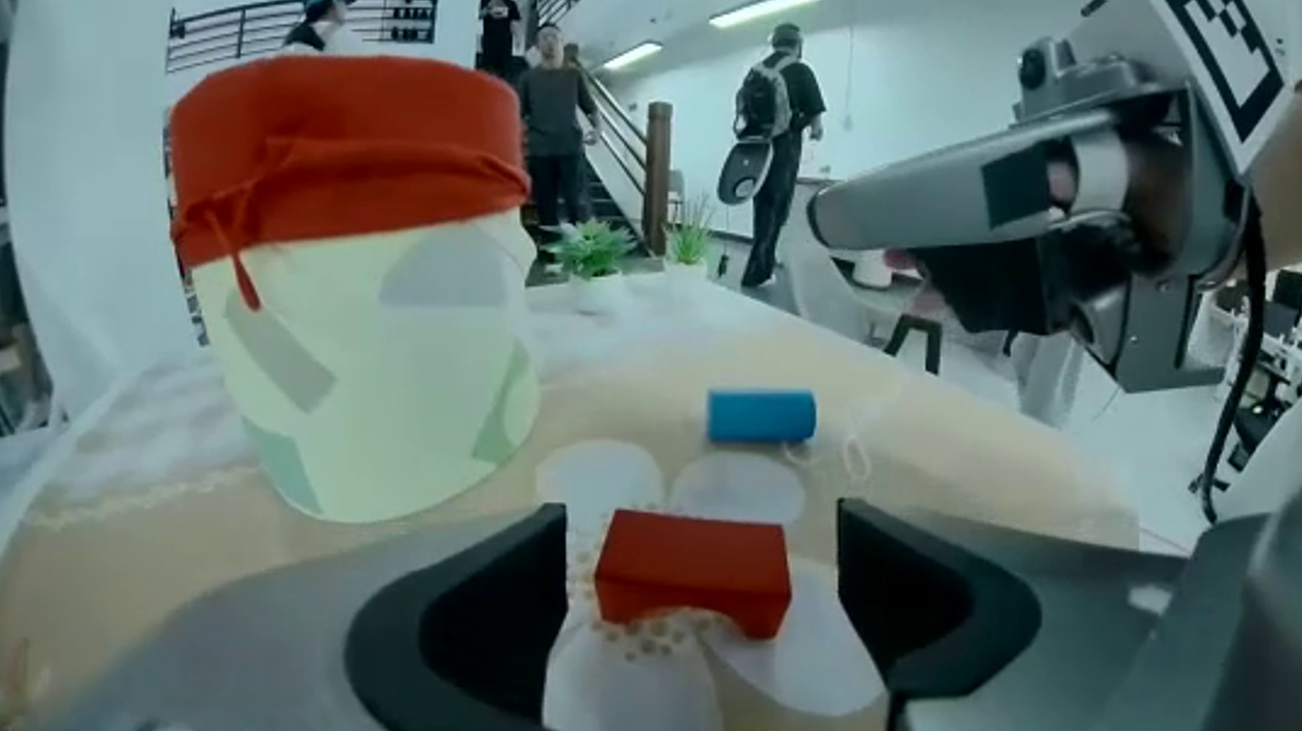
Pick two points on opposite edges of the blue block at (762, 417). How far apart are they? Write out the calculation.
Physical size ≈ 6.3 cm
Opposite edges: (705, 417), (817, 417)
Apparent size = 817 − 705 = 112 px
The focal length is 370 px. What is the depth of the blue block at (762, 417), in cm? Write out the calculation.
Distance = focal length × physical size / apparent size = 370 × 6.3 / 112 = 20.8 cm
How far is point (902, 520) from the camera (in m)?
0.067
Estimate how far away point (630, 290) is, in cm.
47.7
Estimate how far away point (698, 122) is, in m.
3.896
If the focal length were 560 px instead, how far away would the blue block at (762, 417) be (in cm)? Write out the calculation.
Distance = focal length × physical size / apparent size = 560 × 6.3 / 112 = 31.5 cm
